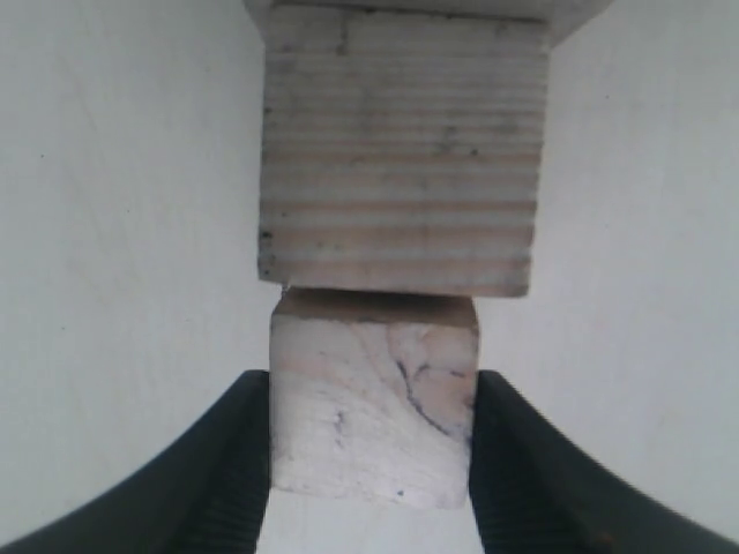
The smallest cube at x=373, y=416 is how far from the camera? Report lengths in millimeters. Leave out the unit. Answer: 93
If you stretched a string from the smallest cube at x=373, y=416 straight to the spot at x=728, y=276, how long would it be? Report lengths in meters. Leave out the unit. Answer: 0.113
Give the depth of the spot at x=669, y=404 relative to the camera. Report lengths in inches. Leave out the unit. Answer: 6.1
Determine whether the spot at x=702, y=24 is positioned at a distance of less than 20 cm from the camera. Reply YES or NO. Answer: YES
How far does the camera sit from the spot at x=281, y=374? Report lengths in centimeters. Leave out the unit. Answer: 9.3
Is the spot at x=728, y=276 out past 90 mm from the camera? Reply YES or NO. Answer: YES
